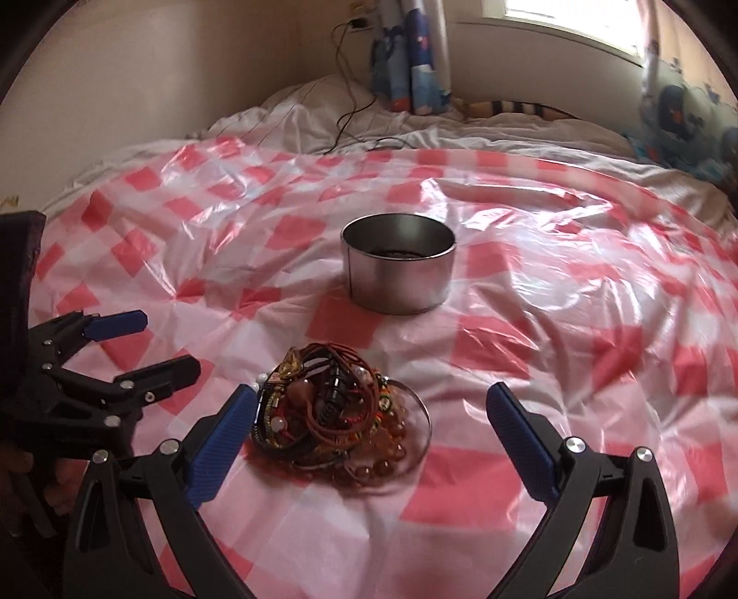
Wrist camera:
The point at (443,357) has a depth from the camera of 7.3 inches.
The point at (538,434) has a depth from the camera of 2.8 inches.
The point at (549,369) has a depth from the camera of 6.7 inches.
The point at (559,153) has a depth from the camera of 18.3 inches.
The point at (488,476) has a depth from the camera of 4.9 inches.
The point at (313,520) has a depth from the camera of 4.5 inches.
